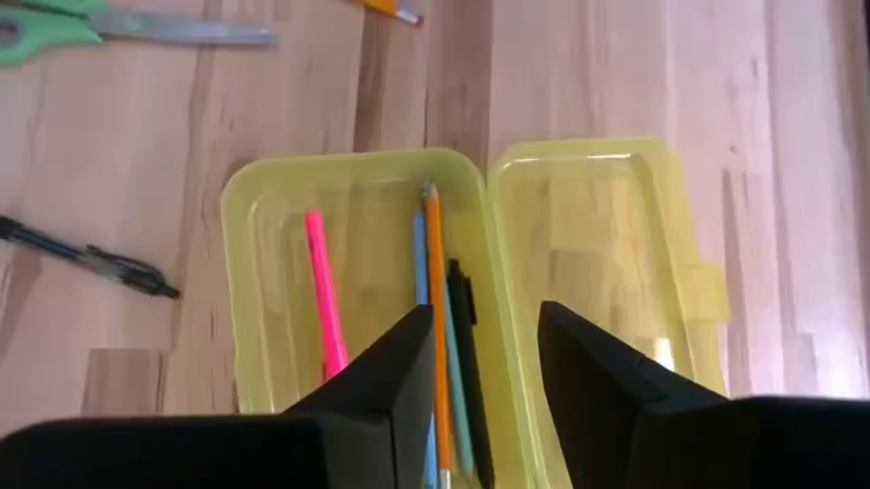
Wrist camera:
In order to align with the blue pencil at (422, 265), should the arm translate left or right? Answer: left
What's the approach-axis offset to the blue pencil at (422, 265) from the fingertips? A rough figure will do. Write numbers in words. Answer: one hundred forty-nine millimetres
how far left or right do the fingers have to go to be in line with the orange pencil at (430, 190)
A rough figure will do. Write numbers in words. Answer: left by nineteen millimetres
